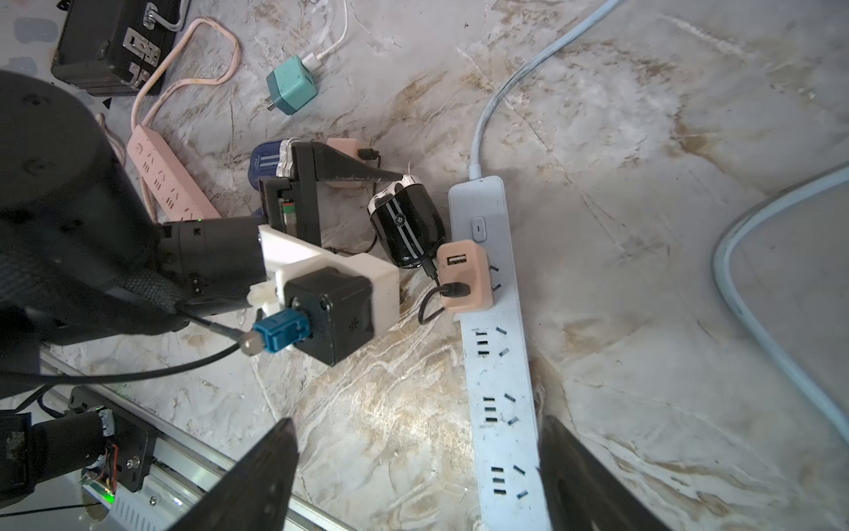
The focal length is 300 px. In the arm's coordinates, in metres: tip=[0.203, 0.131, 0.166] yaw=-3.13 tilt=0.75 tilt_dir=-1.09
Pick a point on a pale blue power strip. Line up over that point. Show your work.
Pale blue power strip: at (499, 377)
Spot straight below the gripper: (488, 374)
Offset right in the image ≈ 0.006 m
Offset up in the image ≈ -0.002 m
Image right, in the arm's axes = (cos(yaw), sin(yaw)) = (cos(-3.13), sin(-3.13)) = (-1.000, -0.012)
Image up, in the arm's axes = (-sin(yaw), cos(yaw)) = (0.012, -1.000)
Move = offset right × image right + offset up × image up = 0.006 × (-1.000, -0.012) + (-0.002) × (0.012, -1.000) = (-0.006, 0.002) m
New position = tip + move = (0.203, 0.131) + (-0.006, 0.002) = (0.197, 0.133) m
Length of the move = √((-0.006)² + 0.002²) = 0.006 m
Lined up before the move (within 0.02 m)? 0.006 < 0.02, so yes
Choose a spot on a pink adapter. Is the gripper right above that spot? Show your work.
Pink adapter: at (464, 275)
Spot straight below the gripper: (488, 374)
Offset right in the image ≈ -0.004 m
Offset up in the image ≈ 0.058 m
Image right, in the arm's axes = (cos(yaw), sin(yaw)) = (cos(-3.13), sin(-3.13)) = (-1.000, -0.012)
Image up, in the arm's axes = (-sin(yaw), cos(yaw)) = (0.012, -1.000)
Move = offset right × image right + offset up × image up = -0.004 × (-1.000, -0.012) + 0.058 × (0.012, -1.000) = (0.005, -0.058) m
New position = tip + move = (0.203, 0.131) + (0.005, -0.058) = (0.208, 0.073) m
Length of the move = √(0.005² + (-0.058)²) = 0.058 m
Lined up (within 0.02 m)? 0.058 ≥ 0.02, so no
